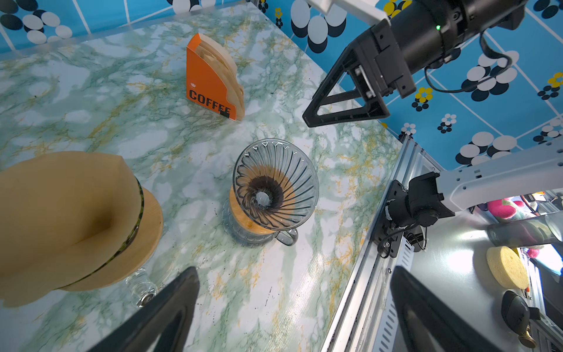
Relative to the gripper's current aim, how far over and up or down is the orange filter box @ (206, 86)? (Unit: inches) left by 6.7 in; up by 1.6 in
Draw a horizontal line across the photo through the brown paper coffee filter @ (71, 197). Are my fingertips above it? no
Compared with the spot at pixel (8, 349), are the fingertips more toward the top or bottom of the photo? top
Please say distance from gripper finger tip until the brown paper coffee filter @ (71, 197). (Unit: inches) ~8.2 in
